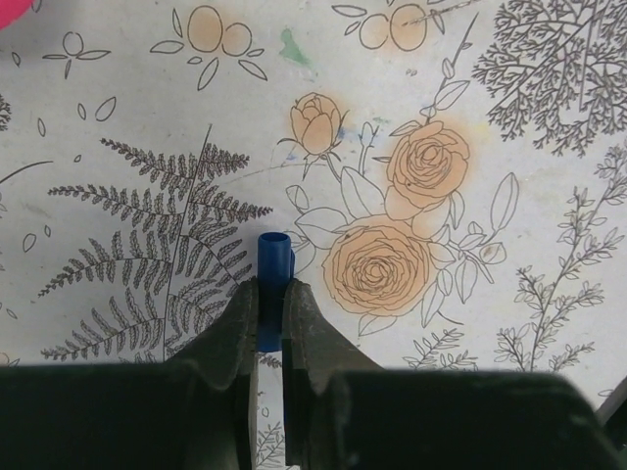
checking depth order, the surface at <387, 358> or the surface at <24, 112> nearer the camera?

surface at <24, 112>

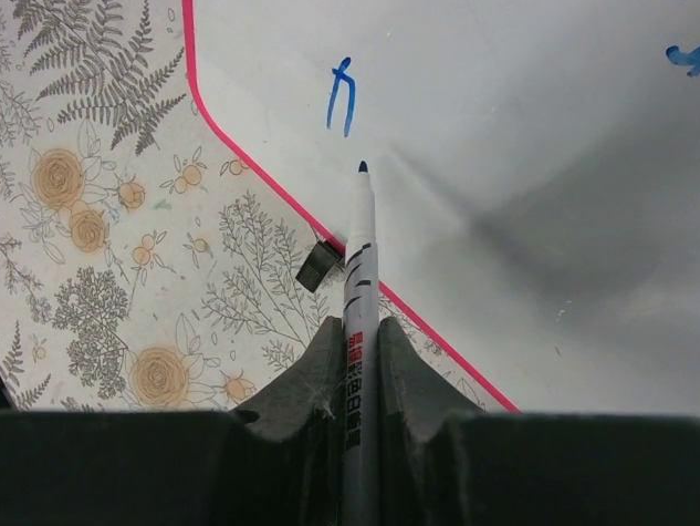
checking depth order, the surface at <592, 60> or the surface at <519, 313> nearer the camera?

surface at <592, 60>

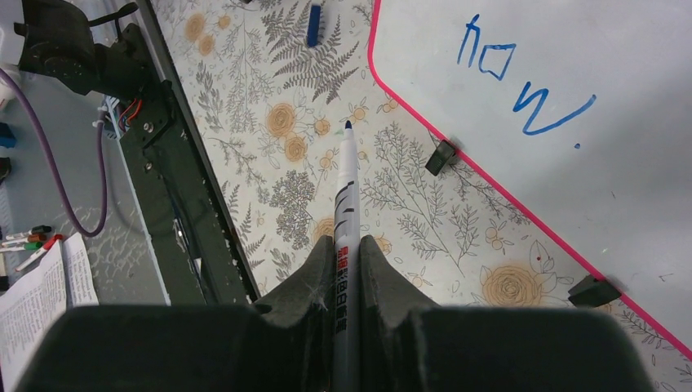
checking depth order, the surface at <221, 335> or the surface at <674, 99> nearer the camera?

surface at <221, 335>

